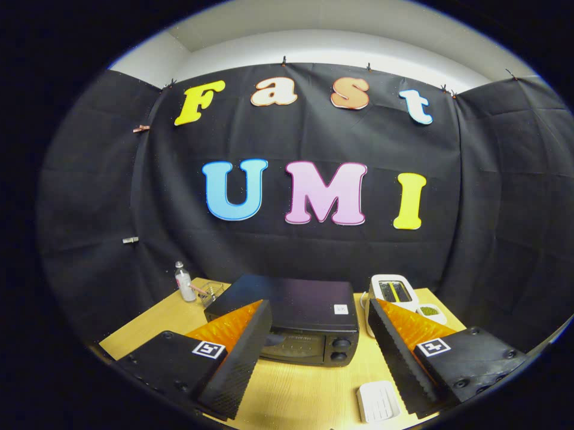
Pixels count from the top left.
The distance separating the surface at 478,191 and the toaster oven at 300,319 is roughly 117.9 cm.
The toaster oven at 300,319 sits 34.1 cm from the camera.
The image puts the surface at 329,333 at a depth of 30.4 cm.
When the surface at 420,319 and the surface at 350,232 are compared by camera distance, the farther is the surface at 350,232.
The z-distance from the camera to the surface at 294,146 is 87.1 cm.
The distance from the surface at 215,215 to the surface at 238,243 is 19.8 cm.
